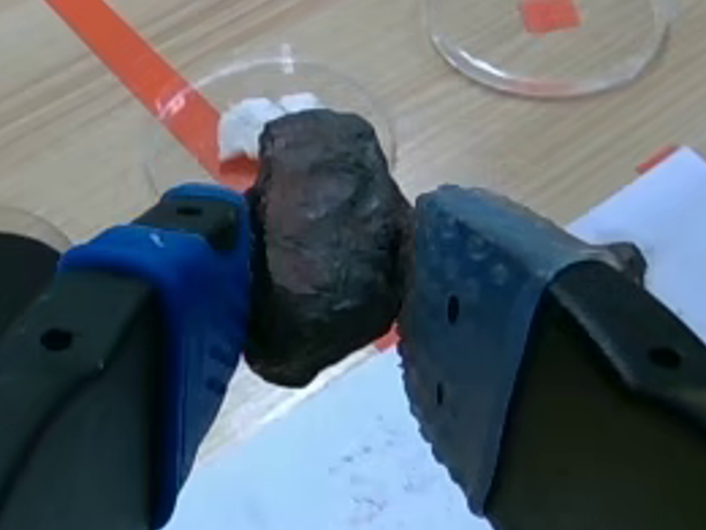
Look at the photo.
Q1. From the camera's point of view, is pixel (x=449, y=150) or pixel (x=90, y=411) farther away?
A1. pixel (x=449, y=150)

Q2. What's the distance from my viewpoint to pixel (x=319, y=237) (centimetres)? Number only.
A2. 13.4

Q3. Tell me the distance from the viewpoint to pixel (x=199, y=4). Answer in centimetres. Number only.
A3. 42.6

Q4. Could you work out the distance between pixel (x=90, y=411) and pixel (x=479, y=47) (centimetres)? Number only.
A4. 33.2

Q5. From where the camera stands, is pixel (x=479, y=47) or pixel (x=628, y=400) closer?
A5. pixel (x=628, y=400)

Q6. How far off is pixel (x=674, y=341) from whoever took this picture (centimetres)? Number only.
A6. 10.6

